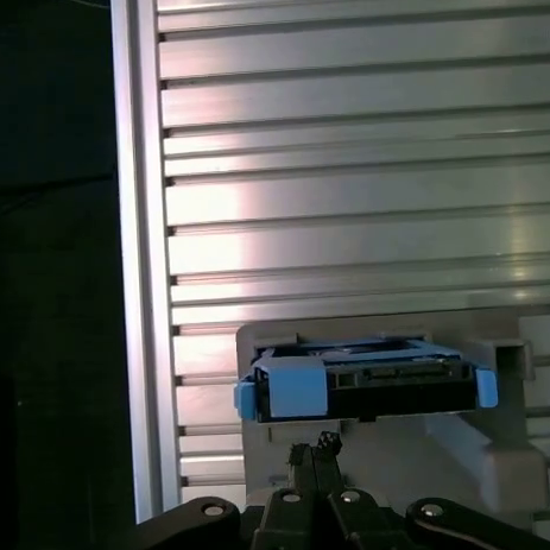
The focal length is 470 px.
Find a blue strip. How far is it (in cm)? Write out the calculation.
Position in the image: (486, 375)
Edge pixels: (485, 368), (489, 408)
Size in pixels = √((489 − 485)² + (408 − 368)²) = 40 px
Actual size ≈ 1.7 cm
Depth = focal length × actual size / size in pixels = 470 × 1.7 / 40 = 20.0 cm
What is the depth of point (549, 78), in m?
0.368
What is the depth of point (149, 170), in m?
0.379
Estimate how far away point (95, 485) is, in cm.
117.8
